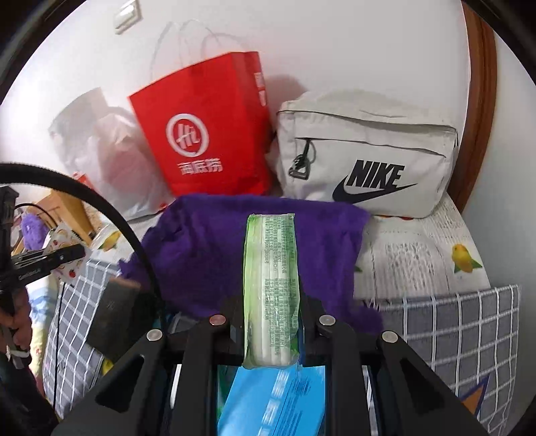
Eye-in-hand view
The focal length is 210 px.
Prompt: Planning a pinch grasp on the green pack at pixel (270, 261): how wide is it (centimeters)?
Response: approx. 2.3 centimeters

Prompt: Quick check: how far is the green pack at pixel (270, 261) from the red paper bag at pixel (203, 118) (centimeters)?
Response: approx. 28.9 centimeters

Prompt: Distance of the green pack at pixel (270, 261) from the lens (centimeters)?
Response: approx. 9.0 centimeters

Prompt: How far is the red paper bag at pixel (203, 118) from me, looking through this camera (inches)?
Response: approx. 11.1 inches

